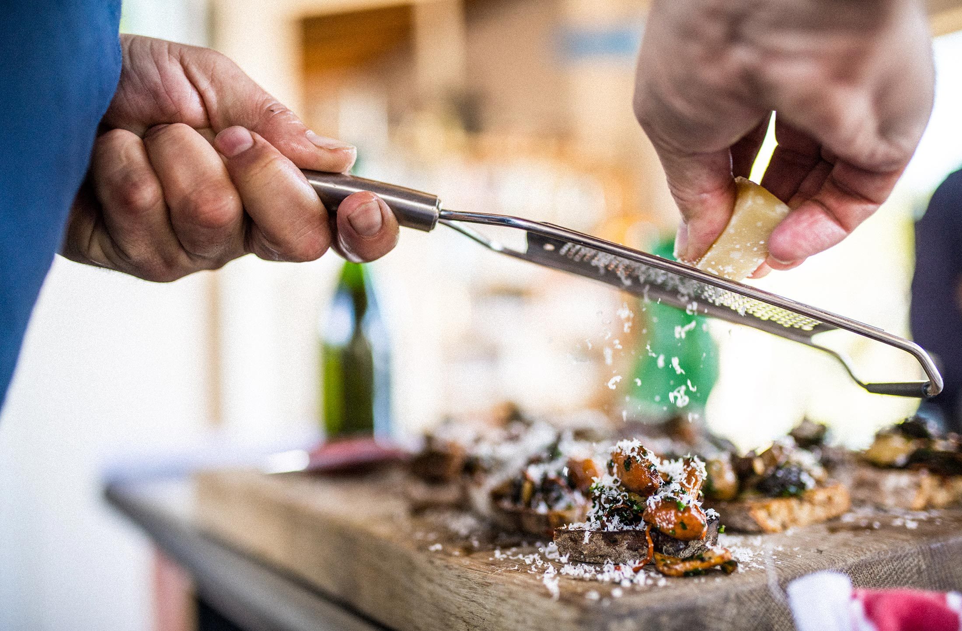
Q: How far does the wedge of hard cheese lie from the point of view of this shot? (Unit: centimetres) Answer in a sentence.
A: It's 38.1 centimetres away.
Q: Which is closer to the camera if you compare the cooked mushroom seen at [695, 562] and the toasted bread slice seen at [785, 510]? Answer in a sentence.
A: The cooked mushroom is in front.
Q: Find the depth of the metal grater. (Unit: centimetres) Answer in a sentence.
A: It's about 39.8 centimetres away.
Q: dist the cooked mushroom seen at [695, 562] to the wedge of hard cheese seen at [744, 233]? (Unit: centimetres) Answer in a sentence.
A: My estimate is 13.4 centimetres.
